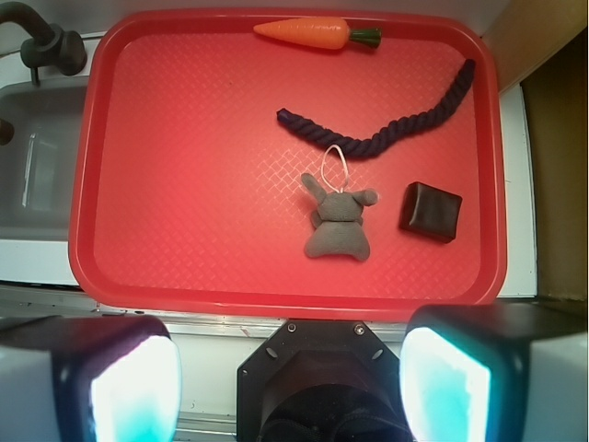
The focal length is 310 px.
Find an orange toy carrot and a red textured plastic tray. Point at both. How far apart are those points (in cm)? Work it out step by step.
Orange toy carrot: pixel (304, 34), depth ≈ 27.8 cm
Red textured plastic tray: pixel (184, 229), depth ≈ 27.7 cm
Offset across the image ≈ 21.4 cm
Depth offset = 27.8 - 27.7 = 0.1 cm
Straight-line distance = √(offset across the image² + depth offset²) = √(21.4² + 0.1²) = 21.4 cm
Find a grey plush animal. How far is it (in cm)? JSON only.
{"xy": [337, 224], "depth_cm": 24.7}
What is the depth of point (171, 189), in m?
0.281
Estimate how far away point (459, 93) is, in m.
0.274
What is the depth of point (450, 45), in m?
0.287
